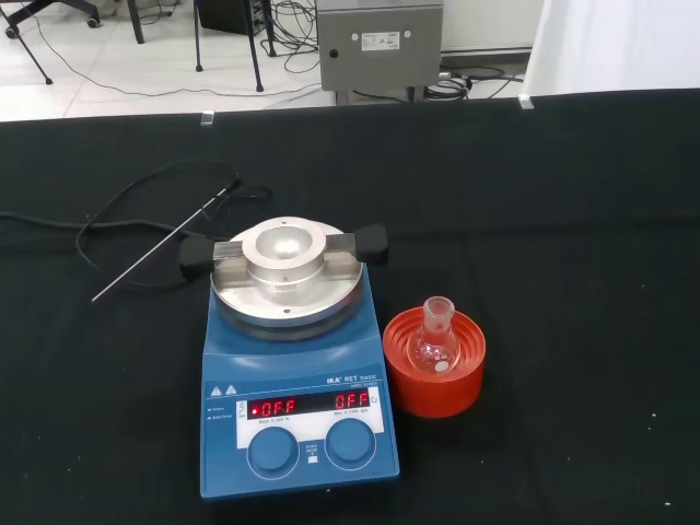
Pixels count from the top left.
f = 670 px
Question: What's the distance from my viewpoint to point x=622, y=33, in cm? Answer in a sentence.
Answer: Seen from the camera, point x=622, y=33 lies at a depth of 165.5 cm.

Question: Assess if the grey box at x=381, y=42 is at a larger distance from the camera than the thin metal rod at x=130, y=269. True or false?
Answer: True.

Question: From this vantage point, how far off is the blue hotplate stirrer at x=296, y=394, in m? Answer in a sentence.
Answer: From where the picture was taken, the blue hotplate stirrer at x=296, y=394 is about 0.562 m away.

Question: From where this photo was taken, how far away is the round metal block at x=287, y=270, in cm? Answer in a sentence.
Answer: The round metal block at x=287, y=270 appears at a camera distance of 58.5 cm.

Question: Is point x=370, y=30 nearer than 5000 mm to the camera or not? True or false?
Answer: True.

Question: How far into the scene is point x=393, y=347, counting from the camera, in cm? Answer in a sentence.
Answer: From where the picture was taken, point x=393, y=347 is about 60.7 cm away.

